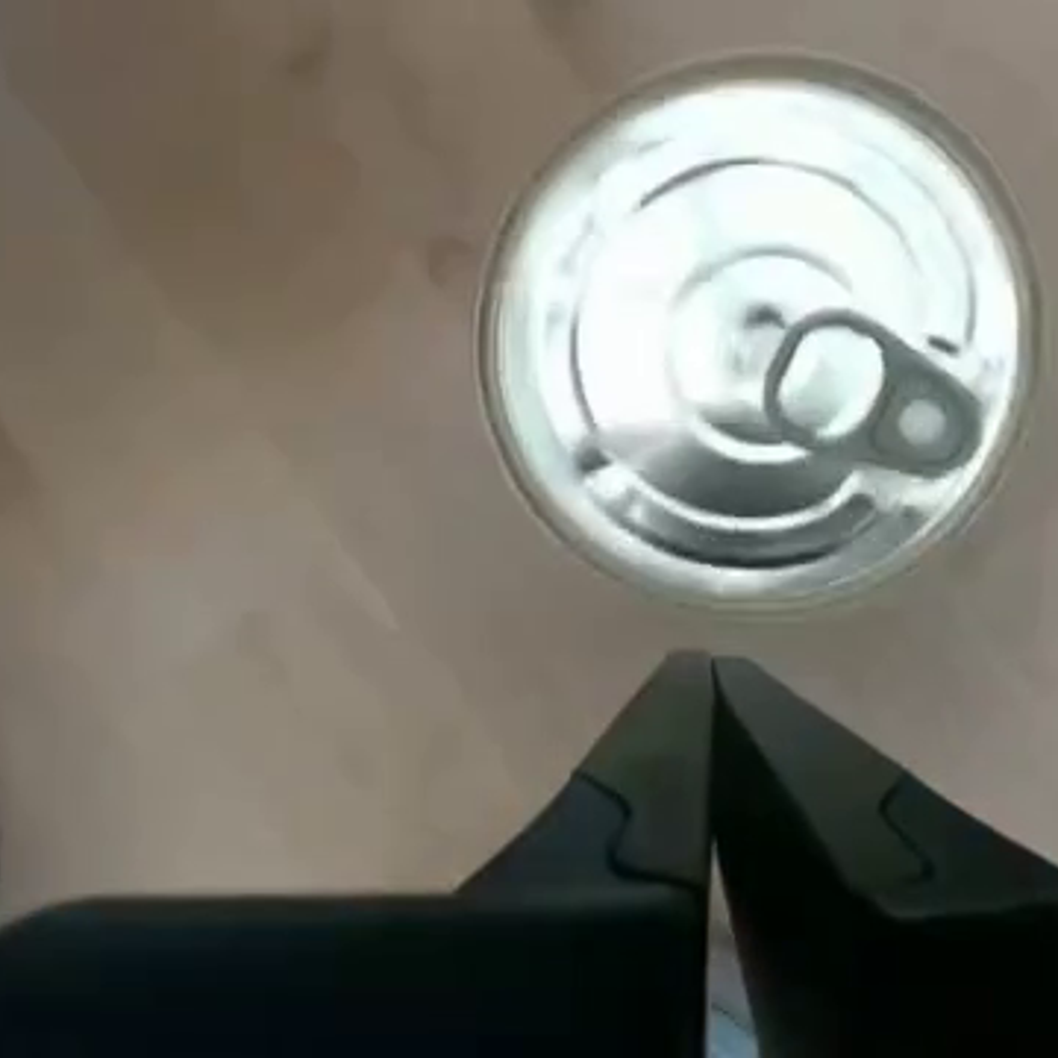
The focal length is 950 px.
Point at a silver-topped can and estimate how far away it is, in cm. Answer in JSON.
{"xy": [756, 298], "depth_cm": 18.2}
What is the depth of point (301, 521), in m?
0.196
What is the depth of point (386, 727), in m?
0.195
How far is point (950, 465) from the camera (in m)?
0.183
